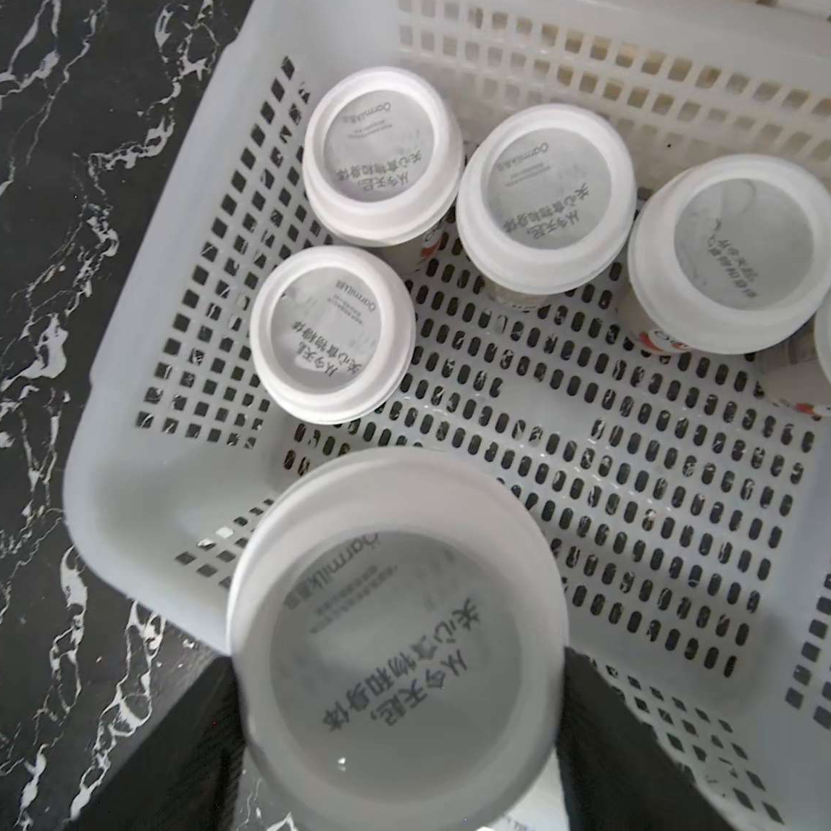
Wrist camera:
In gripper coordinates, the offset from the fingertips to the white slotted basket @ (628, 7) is 84 millimeters right, 130 millimeters up and 162 millimeters forward.
